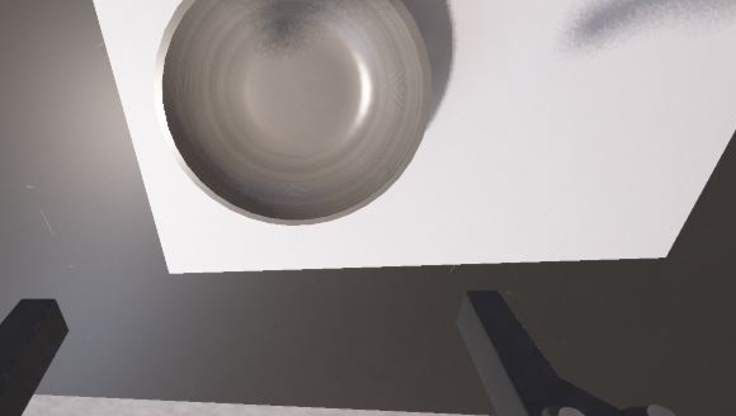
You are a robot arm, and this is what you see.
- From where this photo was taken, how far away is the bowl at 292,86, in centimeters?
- 18.2 cm
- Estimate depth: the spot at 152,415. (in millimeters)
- 1417 mm
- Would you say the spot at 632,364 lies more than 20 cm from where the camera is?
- yes
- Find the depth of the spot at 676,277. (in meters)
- 0.275 m
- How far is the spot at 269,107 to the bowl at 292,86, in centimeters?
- 1.3 cm
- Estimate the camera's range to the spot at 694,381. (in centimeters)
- 33.3 cm
